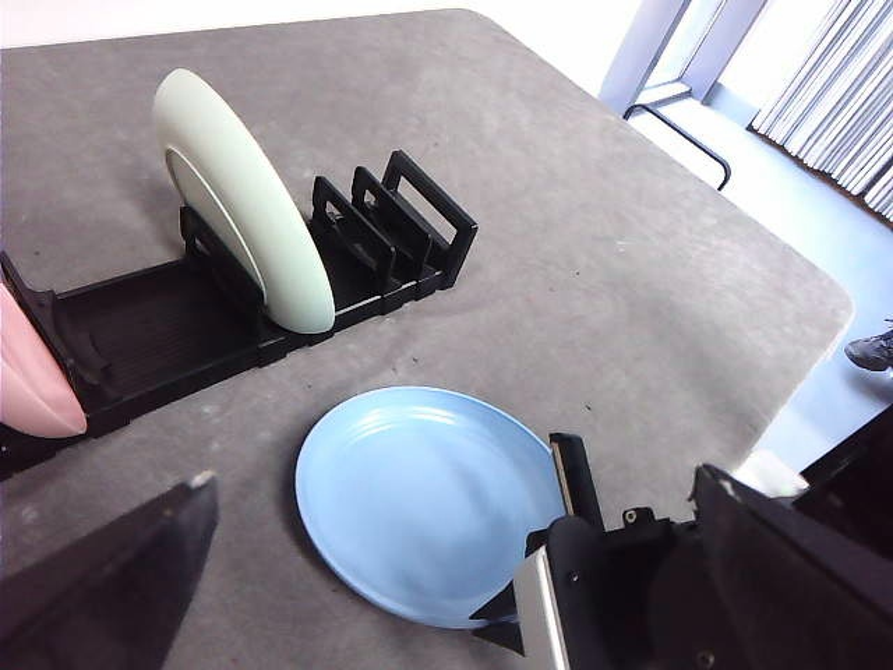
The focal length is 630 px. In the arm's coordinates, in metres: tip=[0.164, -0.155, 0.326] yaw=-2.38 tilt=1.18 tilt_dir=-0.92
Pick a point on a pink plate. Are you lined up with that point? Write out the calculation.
Pink plate: at (27, 376)
Going straight down, the gripper lands: below the image
Gap right in the image ≈ -0.175 m
Gap up in the image ≈ 0.147 m
Image right, in the arm's axes = (cos(yaw), sin(yaw)) = (cos(-2.38), sin(-2.38)) = (-0.724, -0.690)
Image up, in the arm's axes = (-sin(yaw), cos(yaw)) = (0.690, -0.724)
Move = gap right × image right + gap up × image up = -0.175 × (-0.724, -0.690) + 0.147 × (0.690, -0.724) = (0.228, 0.014) m
Target = tip + move = (0.164, -0.155) + (0.228, 0.014) = (0.392, -0.141) m
Length of the move = √(0.228² + 0.014²) = 0.228 m
Lined up (within 0.02 m)? 0.228 ≥ 0.02, so no
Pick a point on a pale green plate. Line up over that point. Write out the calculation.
Pale green plate: at (244, 196)
Going straight down, the gripper lands: below the image
Gap right in the image ≈ -0.096 m
Gap up in the image ≈ 0.254 m
Image right, in the arm's axes = (cos(yaw), sin(yaw)) = (cos(-2.38), sin(-2.38)) = (-0.724, -0.690)
Image up, in the arm's axes = (-sin(yaw), cos(yaw)) = (0.690, -0.724)
Move = gap right × image right + gap up × image up = -0.096 × (-0.724, -0.690) + 0.254 × (0.690, -0.724) = (0.245, -0.118) m
Target = tip + move = (0.164, -0.155) + (0.245, -0.118) = (0.409, -0.273) m
Length of the move = √(0.245² + (-0.118)²) = 0.272 m
Lined up already (within 0.02 m)? 0.272 ≥ 0.02, so no
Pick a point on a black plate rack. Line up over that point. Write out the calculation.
Black plate rack: at (168, 328)
Going straight down, the gripper lands: below the image
Gap right in the image ≈ -0.155 m
Gap up in the image ≈ 0.288 m
Image right, in the arm's axes = (cos(yaw), sin(yaw)) = (cos(-2.38), sin(-2.38)) = (-0.724, -0.690)
Image up, in the arm's axes = (-sin(yaw), cos(yaw)) = (0.690, -0.724)
Move = gap right × image right + gap up × image up = -0.155 × (-0.724, -0.690) + 0.288 × (0.690, -0.724) = (0.311, -0.102) m
Target = tip + move = (0.164, -0.155) + (0.311, -0.102) = (0.475, -0.257) m
Length of the move = √(0.311² + (-0.102)²) = 0.327 m
Lined up already (within 0.02 m)? 0.327 ≥ 0.02, so no
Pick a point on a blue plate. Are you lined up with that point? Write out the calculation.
Blue plate: at (420, 504)
Going straight down, the gripper lands: below the image
Gap right in the image ≈ 0.050 m
Gap up in the image ≈ 0.176 m
Image right, in the arm's axes = (cos(yaw), sin(yaw)) = (cos(-2.38), sin(-2.38)) = (-0.724, -0.690)
Image up, in the arm's axes = (-sin(yaw), cos(yaw)) = (0.690, -0.724)
Move = gap right × image right + gap up × image up = 0.050 × (-0.724, -0.690) + 0.176 × (0.690, -0.724) = (0.085, -0.162) m
Target = tip + move = (0.164, -0.155) + (0.085, -0.162) = (0.249, -0.317) m
Length of the move = √(0.085² + (-0.162)²) = 0.183 m
Lined up (within 0.02 m)? 0.183 ≥ 0.02, so no
